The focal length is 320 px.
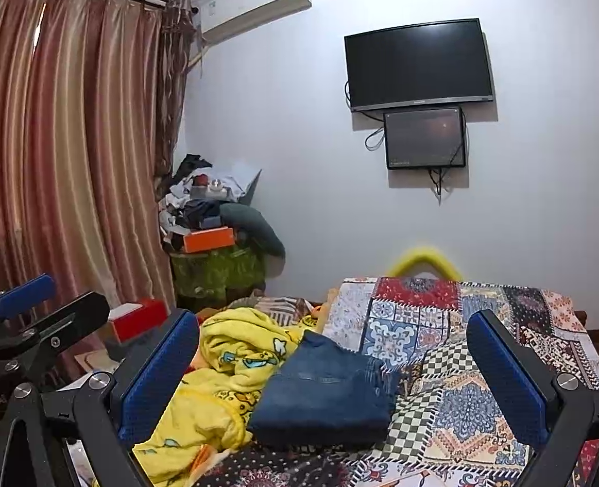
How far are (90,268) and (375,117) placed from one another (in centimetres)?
167.6

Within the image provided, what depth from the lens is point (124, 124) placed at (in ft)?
5.248

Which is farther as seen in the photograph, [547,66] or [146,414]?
[547,66]

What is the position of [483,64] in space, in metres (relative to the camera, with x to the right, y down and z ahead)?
(0.840, -0.827, 1.118)

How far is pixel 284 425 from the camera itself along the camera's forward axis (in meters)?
0.446

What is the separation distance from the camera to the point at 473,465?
0.329 metres

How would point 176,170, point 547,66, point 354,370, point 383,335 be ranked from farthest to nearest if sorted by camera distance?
1. point 176,170
2. point 547,66
3. point 383,335
4. point 354,370

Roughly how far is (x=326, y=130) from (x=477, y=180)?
0.839 m

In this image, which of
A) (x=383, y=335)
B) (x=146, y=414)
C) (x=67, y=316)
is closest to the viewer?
(x=146, y=414)

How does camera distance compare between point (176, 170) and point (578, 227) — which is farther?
point (176, 170)

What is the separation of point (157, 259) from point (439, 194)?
1582 millimetres

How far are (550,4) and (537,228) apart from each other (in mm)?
1197

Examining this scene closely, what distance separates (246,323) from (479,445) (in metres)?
0.579

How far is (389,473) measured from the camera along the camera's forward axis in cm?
36.5

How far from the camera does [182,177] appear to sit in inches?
80.62

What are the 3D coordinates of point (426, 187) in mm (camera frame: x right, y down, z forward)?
(627, -272, 1470)

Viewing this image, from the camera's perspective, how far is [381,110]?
146.3 cm

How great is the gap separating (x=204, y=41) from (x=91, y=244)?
1.606 metres

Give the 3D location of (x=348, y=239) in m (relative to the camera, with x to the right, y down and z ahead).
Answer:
(0.270, -0.022, 1.749)

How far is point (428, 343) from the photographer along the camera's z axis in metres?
0.726

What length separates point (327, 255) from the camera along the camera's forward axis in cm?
183.4

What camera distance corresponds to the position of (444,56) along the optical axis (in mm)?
1200

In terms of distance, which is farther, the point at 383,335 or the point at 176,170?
the point at 176,170
